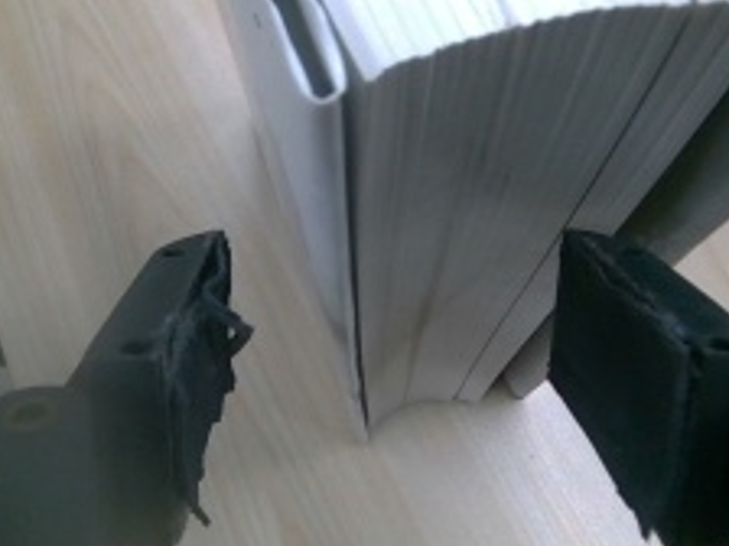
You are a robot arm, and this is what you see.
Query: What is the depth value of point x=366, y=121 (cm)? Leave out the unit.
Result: 8.9
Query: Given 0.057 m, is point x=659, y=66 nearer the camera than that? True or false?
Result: false
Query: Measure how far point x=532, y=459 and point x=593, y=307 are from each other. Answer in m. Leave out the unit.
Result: 0.170
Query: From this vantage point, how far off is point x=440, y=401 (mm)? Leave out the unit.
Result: 256
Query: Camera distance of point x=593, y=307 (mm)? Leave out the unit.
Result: 93
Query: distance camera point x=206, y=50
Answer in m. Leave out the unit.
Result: 0.309
